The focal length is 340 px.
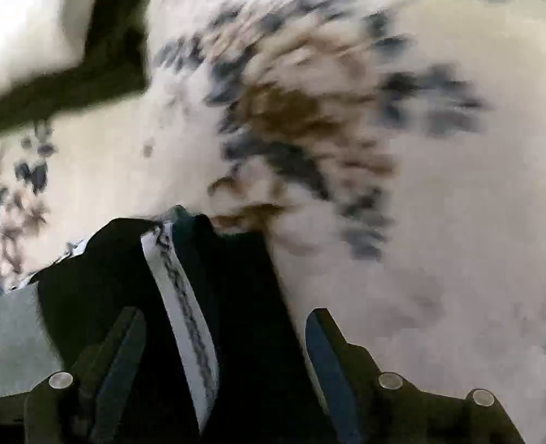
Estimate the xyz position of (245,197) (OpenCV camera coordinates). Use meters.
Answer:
(-0.016, -0.015, 0.201)

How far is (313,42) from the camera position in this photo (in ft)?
0.721

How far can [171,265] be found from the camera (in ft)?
0.496

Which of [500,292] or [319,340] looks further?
[500,292]

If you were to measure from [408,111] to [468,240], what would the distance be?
88mm

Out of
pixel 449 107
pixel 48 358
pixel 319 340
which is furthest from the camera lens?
pixel 449 107

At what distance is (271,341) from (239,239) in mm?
59

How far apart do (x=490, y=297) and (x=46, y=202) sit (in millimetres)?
330

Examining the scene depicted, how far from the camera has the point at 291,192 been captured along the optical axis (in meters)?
0.196

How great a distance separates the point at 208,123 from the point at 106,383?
183 millimetres

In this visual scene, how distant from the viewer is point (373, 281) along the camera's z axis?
176 mm

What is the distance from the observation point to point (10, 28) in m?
0.180

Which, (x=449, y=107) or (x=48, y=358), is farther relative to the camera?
(x=449, y=107)

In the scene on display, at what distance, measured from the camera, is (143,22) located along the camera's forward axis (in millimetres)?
258

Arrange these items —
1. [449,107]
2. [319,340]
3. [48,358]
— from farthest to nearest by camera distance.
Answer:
[449,107] → [48,358] → [319,340]

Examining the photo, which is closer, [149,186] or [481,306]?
[481,306]

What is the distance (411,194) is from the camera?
18.5 cm

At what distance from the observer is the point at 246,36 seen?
0.232 metres

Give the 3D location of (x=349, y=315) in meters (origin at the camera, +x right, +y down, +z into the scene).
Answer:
(0.042, 0.050, 0.174)

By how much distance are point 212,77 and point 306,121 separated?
3.12 inches

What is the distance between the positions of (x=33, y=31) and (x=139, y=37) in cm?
9.8

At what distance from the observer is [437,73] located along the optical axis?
19.7 centimetres

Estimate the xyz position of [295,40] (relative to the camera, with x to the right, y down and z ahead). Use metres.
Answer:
(0.020, -0.134, 0.223)
